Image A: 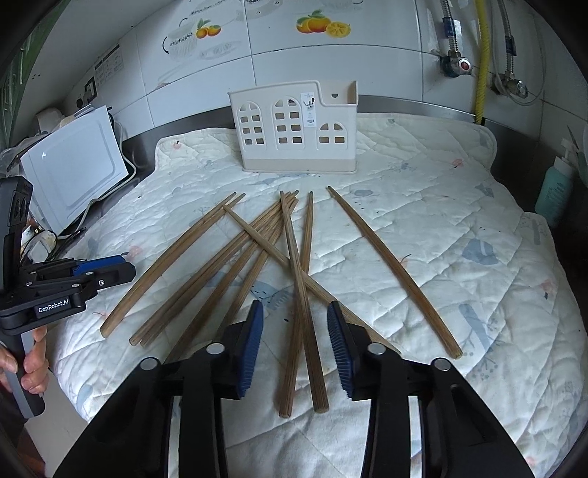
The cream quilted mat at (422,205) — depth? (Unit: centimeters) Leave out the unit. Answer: 23.7
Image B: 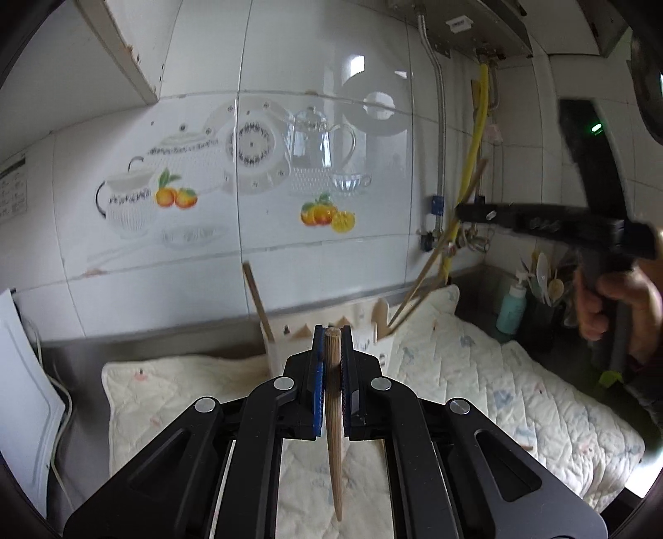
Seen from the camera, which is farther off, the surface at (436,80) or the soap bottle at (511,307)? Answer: soap bottle at (511,307)
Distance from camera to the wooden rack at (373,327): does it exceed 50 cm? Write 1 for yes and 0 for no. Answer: 0
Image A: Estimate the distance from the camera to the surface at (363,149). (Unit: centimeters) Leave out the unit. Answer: 37.8
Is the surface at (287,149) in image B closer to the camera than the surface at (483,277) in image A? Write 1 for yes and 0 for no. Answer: 0
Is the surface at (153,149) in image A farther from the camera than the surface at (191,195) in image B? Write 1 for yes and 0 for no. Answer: 1
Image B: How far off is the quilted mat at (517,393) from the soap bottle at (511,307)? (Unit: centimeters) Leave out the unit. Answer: 24.7
